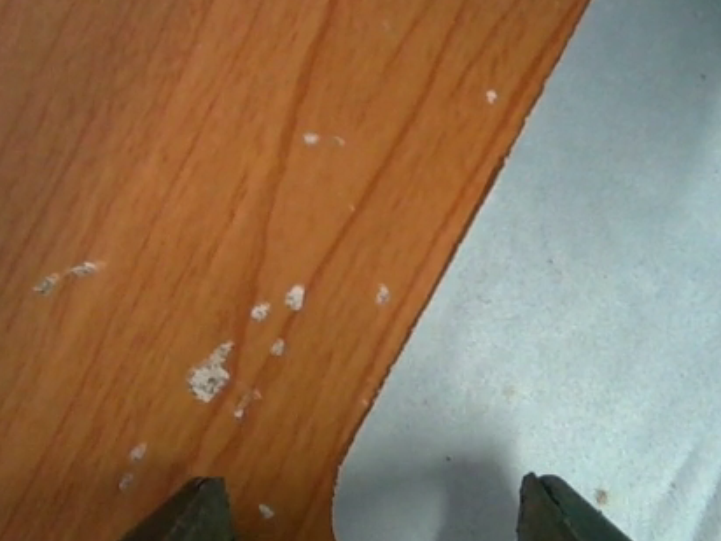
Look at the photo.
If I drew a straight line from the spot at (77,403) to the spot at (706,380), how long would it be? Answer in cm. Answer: 9.4cm
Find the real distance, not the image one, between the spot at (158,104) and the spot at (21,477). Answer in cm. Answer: 5.8cm
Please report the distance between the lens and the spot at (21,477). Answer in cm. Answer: 9.8cm
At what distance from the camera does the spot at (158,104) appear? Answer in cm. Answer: 10.4cm
